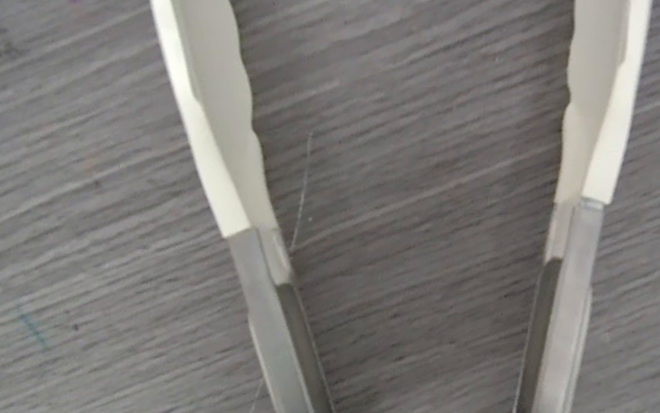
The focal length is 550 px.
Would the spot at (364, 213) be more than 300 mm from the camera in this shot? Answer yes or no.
No.
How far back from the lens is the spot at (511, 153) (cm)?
The z-distance from the camera to the spot at (511, 153) is 13.7 cm.
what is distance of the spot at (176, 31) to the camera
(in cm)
Seen from the camera, the spot at (176, 31) lies at a depth of 11.5 cm.
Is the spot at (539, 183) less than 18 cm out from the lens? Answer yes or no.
Yes.
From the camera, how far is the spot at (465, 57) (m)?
From the lens, the spot at (465, 57) is about 0.142 m away.
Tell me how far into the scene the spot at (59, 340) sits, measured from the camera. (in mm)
From the lens, the spot at (59, 340) is about 147 mm away.
